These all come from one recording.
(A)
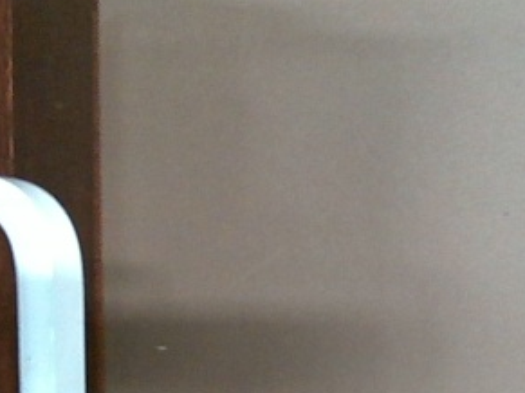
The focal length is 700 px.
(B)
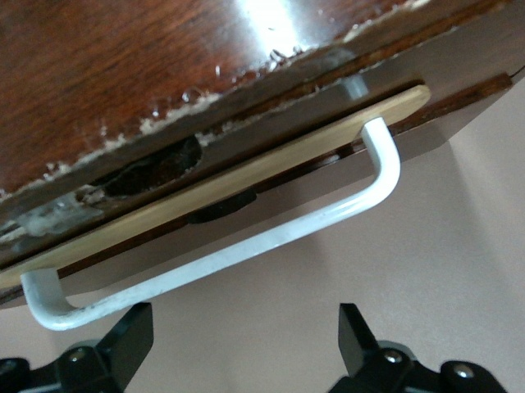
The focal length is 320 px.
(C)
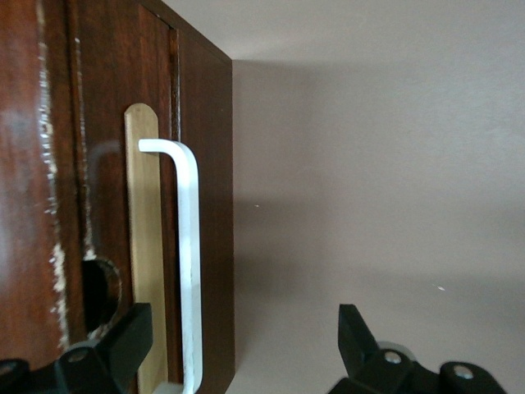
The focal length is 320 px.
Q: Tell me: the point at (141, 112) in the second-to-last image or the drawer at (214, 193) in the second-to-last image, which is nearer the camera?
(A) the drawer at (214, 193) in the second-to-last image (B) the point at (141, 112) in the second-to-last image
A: (B) the point at (141, 112) in the second-to-last image
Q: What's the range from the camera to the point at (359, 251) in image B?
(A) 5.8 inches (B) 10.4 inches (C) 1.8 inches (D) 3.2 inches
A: (B) 10.4 inches
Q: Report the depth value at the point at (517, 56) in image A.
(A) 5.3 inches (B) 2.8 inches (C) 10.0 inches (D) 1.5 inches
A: (C) 10.0 inches
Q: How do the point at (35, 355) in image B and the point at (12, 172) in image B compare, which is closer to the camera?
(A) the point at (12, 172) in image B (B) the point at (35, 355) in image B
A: (A) the point at (12, 172) in image B
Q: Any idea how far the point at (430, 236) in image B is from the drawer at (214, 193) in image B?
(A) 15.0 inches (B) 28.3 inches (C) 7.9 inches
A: (C) 7.9 inches
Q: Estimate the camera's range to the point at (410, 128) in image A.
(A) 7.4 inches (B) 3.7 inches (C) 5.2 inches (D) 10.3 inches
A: (D) 10.3 inches
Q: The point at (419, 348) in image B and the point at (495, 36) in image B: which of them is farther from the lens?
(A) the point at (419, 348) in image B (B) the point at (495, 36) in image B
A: (A) the point at (419, 348) in image B
